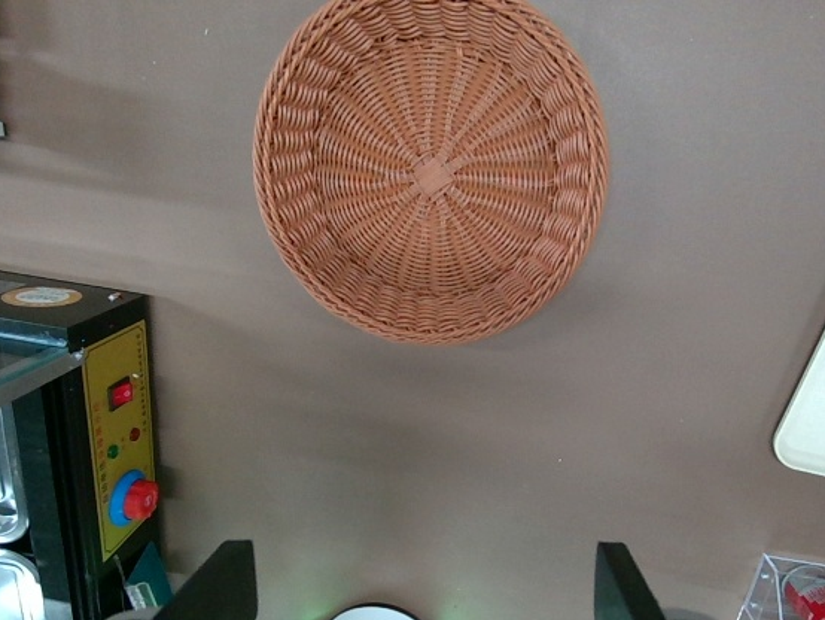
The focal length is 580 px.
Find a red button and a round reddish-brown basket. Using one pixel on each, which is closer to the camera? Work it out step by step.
Red button: pixel (143, 495), depth ≈ 59.3 cm
Round reddish-brown basket: pixel (431, 142), depth ≈ 50.7 cm
Compare the depths: 50.7 < 59.3
Closer to the camera: round reddish-brown basket
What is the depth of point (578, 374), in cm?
58.8
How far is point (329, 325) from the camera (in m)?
0.58
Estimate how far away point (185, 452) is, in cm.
65.1
